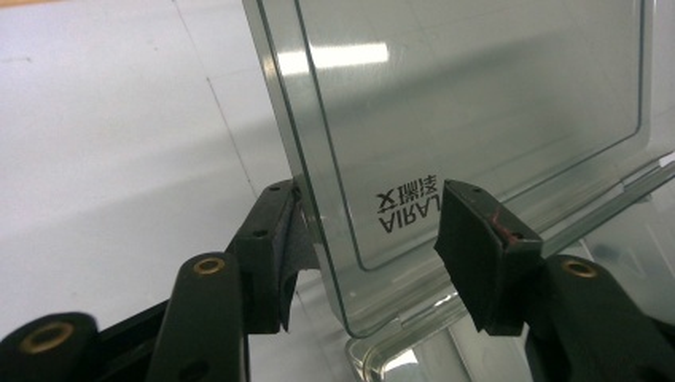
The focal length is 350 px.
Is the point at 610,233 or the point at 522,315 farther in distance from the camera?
the point at 610,233

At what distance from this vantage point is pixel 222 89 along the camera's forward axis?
0.156m

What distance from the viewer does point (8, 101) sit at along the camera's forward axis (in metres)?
0.132

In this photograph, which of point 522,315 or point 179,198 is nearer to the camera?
point 522,315

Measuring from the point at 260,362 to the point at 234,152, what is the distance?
3.41 inches

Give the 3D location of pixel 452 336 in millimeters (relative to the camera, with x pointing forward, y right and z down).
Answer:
(157, 52, 66)

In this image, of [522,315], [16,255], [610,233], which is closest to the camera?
[522,315]

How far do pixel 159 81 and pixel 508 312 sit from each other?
0.156 meters

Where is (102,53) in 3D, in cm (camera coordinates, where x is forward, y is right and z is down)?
(14.6, -10.0, -5.9)

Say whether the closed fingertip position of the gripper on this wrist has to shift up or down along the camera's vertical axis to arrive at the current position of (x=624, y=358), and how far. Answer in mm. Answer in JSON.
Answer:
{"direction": "down", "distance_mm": 16}

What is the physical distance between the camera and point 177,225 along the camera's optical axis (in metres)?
0.138

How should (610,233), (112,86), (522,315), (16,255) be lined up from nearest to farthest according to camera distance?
(522,315), (16,255), (112,86), (610,233)

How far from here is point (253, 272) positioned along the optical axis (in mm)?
74

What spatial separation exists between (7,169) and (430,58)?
19.7cm

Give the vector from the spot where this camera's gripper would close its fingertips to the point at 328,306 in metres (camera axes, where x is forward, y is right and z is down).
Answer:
(0.033, -0.014, 0.041)

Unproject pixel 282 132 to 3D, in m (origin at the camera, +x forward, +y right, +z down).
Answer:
(0.159, -0.025, -0.027)

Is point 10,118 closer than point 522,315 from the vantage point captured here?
No

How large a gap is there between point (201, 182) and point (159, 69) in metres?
0.055

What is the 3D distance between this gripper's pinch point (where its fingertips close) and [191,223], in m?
0.073

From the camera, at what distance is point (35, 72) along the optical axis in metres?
0.137

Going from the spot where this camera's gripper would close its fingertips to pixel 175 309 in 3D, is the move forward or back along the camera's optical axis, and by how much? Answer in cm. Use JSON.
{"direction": "back", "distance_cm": 5.6}

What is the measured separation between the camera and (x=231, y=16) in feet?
0.547

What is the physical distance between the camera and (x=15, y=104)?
0.434ft

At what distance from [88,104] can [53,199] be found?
41 mm

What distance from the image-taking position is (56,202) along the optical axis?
0.420ft

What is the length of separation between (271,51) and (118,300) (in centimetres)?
12.4

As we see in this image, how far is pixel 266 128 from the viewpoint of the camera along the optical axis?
0.158 meters
